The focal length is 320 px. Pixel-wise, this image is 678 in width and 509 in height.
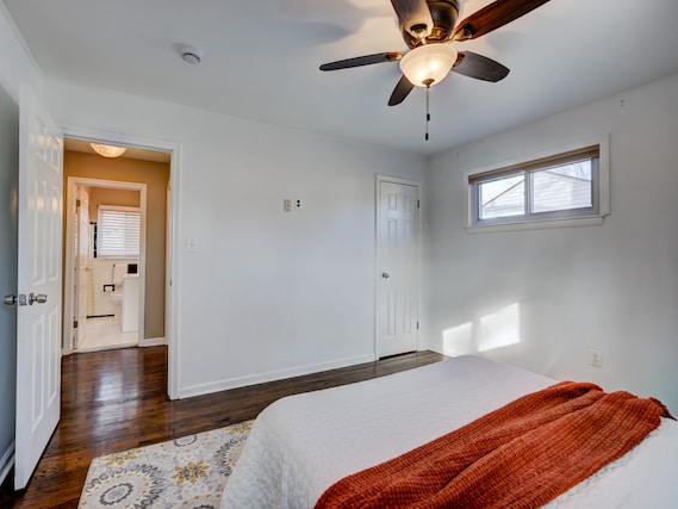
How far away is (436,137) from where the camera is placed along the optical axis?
3.34 meters

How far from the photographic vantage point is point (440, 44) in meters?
1.49

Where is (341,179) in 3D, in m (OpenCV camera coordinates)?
(0.02, -0.78, 3.35)

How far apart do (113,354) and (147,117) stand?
2739 millimetres

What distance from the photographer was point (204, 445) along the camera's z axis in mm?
1906

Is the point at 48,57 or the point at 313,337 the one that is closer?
the point at 48,57

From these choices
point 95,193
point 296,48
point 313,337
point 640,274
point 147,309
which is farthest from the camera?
point 95,193

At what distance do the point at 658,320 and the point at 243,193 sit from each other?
3214mm

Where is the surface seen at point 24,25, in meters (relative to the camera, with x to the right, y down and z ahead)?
(-1.67, -1.22, 1.64)

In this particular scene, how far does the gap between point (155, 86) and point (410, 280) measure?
309 cm

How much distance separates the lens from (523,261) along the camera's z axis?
9.82ft

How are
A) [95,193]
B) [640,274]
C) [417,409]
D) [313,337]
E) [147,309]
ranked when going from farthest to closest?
[95,193]
[147,309]
[313,337]
[640,274]
[417,409]

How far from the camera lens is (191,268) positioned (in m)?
2.58

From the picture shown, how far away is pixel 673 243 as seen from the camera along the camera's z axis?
2.22m

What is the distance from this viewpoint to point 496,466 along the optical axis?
2.89 feet

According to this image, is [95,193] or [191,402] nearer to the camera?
[191,402]

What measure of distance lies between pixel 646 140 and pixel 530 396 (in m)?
2.16

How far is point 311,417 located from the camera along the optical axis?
47.2 inches

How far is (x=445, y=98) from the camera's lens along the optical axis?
2492 mm

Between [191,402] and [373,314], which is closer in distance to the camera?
[191,402]

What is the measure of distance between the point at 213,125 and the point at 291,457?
8.43 ft

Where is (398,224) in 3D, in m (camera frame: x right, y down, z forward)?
(0.68, -0.34, 3.76)

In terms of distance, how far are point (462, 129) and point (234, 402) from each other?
3.15m
